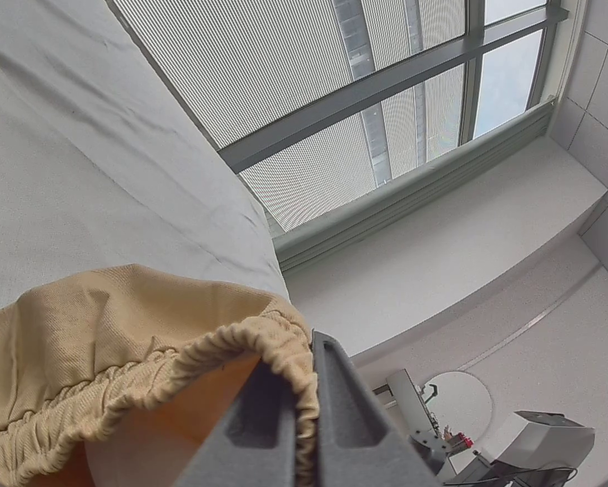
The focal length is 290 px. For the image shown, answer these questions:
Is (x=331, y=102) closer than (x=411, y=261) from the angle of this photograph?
Yes

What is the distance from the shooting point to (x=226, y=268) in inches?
33.05

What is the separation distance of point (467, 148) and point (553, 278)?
66.64 inches

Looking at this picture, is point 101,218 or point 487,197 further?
point 487,197

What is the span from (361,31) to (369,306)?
5.747 ft

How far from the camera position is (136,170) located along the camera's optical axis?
21.87 inches

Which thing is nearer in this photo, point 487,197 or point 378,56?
point 378,56

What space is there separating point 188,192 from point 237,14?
2.591ft

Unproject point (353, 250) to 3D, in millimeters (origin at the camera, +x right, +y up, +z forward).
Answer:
(391, -59, 2268)

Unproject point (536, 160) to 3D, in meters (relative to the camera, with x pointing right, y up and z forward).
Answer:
(2.091, 0.646, 2.076)

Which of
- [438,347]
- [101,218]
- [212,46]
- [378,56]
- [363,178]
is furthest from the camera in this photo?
[438,347]

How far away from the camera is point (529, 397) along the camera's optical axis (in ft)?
6.779

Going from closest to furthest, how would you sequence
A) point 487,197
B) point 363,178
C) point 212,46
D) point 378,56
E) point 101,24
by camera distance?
point 101,24 < point 212,46 < point 378,56 < point 363,178 < point 487,197

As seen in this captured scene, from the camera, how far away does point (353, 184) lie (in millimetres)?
1916

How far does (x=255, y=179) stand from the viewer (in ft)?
5.213

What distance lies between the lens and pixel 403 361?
251.2cm

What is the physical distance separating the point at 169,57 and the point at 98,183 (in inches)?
34.85

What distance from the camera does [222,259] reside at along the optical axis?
2.729 feet

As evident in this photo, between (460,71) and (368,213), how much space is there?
113.7 cm

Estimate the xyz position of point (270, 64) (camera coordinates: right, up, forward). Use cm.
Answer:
(-15.5, 82.1, 116.1)

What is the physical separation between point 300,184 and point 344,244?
26.89 inches

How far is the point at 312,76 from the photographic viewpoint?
1291mm

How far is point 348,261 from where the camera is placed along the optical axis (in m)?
2.246
